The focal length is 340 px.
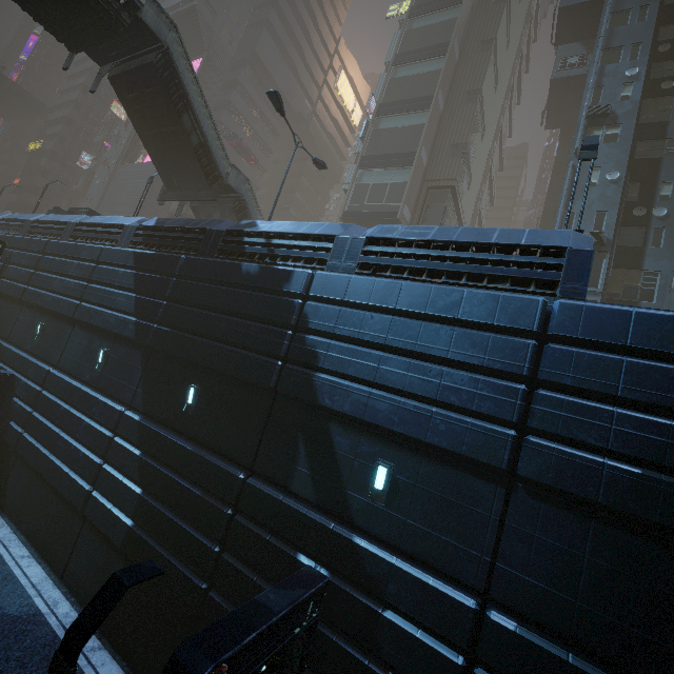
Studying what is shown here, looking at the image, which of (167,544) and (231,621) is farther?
(167,544)

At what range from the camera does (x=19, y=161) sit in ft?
218

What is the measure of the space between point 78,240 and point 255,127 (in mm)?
35374

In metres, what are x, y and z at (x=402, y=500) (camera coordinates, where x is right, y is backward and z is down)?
(1.42, -7.29, 3.54)

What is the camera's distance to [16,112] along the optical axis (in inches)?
2350

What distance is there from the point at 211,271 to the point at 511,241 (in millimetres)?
9387

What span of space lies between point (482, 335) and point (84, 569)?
46.2 ft

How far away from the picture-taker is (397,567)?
6.80 metres

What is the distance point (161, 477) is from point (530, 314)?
11.0 m

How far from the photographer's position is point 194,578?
8.82 meters

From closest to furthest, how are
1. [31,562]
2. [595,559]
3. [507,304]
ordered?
1. [595,559]
2. [507,304]
3. [31,562]

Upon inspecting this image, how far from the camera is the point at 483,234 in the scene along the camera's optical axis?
870 cm

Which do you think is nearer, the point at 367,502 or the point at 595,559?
the point at 595,559

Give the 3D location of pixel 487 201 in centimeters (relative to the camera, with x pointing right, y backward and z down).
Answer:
(2142, -4809, -1931)

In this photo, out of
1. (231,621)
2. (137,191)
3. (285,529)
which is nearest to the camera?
(231,621)

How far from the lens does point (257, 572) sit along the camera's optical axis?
27.0 ft

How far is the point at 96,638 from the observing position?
9.71 metres

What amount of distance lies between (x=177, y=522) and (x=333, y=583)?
4.97 m

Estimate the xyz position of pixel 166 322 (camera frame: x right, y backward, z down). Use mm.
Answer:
(-6127, -12141, -512)

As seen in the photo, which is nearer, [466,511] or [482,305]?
[466,511]

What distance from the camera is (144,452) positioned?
11125 millimetres

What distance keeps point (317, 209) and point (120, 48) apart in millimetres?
45962

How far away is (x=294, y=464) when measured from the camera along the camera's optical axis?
8648 mm
